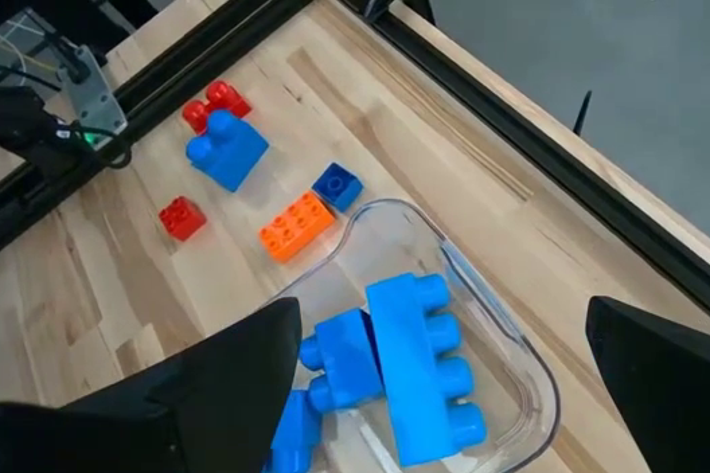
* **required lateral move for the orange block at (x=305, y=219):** Left
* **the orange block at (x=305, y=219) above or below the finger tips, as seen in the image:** Above
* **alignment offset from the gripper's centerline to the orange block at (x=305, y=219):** Left by 101 millimetres; down by 64 millimetres
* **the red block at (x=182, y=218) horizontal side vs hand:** Left
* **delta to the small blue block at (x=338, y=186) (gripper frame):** Left by 73 millimetres; down by 37 millimetres; forward by 294 millimetres
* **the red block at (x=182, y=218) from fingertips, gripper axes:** Left by 233 millimetres; down by 75 millimetres; forward by 316 millimetres
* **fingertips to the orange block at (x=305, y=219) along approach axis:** 278 millimetres
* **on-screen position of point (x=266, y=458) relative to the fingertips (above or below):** Below
